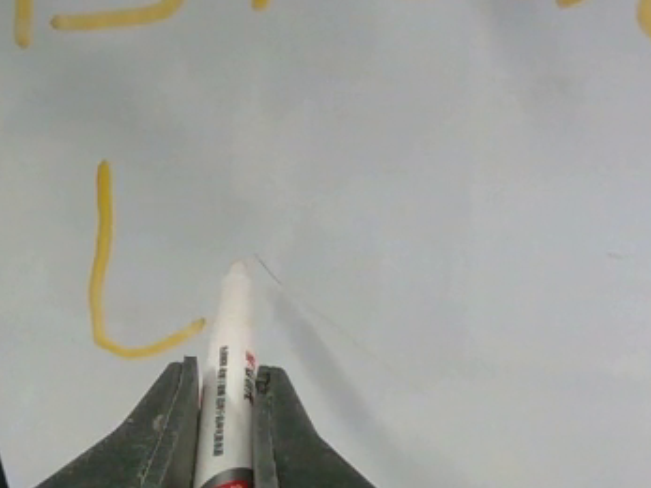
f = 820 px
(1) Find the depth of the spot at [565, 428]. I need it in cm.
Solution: 24.8
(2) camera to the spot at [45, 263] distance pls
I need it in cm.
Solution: 20.3
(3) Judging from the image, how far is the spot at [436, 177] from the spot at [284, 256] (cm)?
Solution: 4.2
